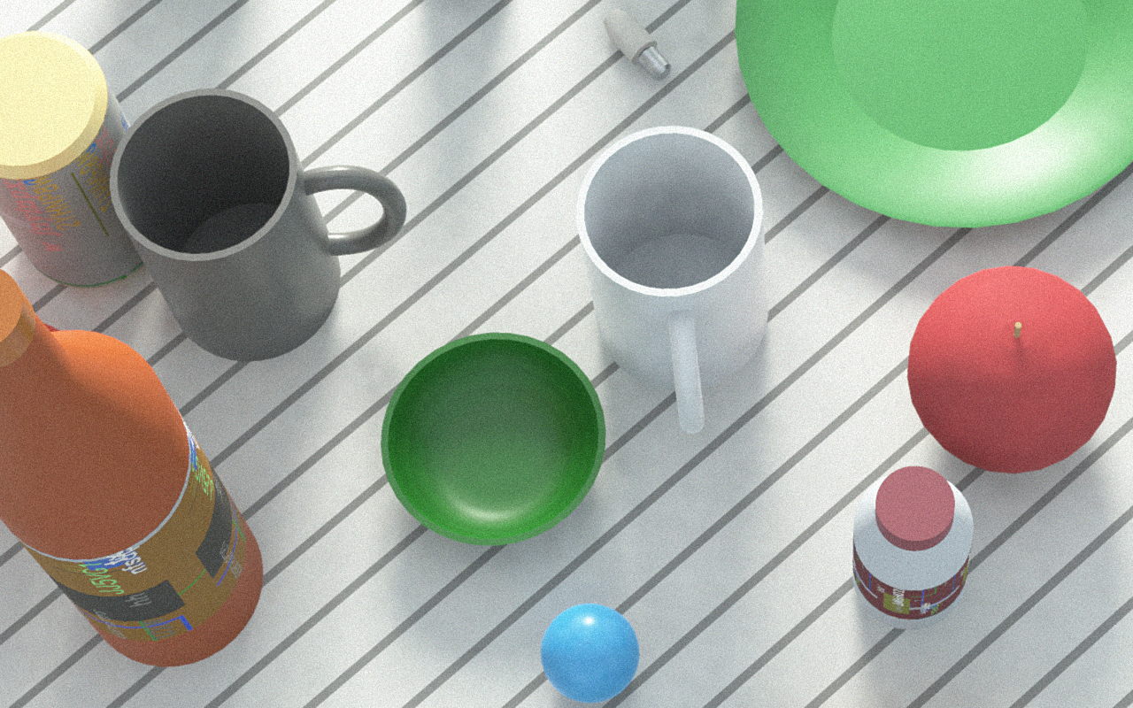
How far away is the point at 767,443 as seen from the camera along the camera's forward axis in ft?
3.987

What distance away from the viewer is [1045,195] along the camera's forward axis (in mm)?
1228

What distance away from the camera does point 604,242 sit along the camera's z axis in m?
1.210

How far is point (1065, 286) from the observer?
45.73 inches

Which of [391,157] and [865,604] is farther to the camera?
[391,157]

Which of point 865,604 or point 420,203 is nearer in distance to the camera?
point 865,604

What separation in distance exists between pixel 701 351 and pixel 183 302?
0.214 metres

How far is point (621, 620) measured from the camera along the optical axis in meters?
1.161

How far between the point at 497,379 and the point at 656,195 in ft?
0.338

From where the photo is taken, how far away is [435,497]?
1.210 m

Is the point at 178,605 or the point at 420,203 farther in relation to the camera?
the point at 420,203

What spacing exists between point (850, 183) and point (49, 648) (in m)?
0.389

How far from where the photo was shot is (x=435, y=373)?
3.999ft

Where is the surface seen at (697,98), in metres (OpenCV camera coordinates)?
(0.058, -0.112, 1.276)

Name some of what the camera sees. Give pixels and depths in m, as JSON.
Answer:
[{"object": "bowl", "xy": [493, 439], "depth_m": 1.222}, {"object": "can", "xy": [61, 161], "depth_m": 1.157}]

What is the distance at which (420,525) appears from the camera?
1215 mm

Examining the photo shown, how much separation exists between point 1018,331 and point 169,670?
0.374m

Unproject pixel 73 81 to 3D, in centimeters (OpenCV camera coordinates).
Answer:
(-19.8, -10.9, 116.7)
